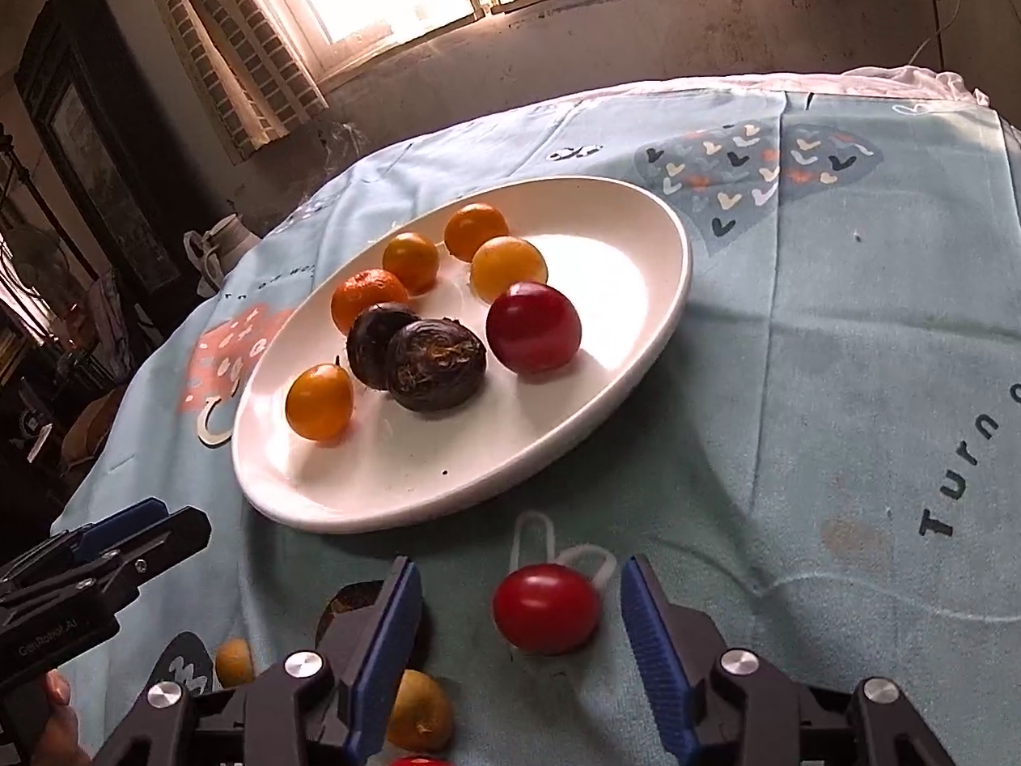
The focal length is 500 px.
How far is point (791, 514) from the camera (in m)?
0.136
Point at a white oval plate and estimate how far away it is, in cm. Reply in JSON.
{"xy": [613, 244], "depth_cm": 24.8}
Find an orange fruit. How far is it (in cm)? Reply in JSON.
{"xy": [474, 223], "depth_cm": 28.1}
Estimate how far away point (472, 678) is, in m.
0.151
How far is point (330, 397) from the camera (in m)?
0.233
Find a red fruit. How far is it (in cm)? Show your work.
Pixel: (546, 606)
Opposite edges: (493, 609), (599, 609)
Apparent size = 599 − 493 = 106 px
Physical size ≈ 3.1 cm
Distance = focal length × physical size ÷ apparent size = 500 × 3.1 ÷ 106 = 14.6 cm
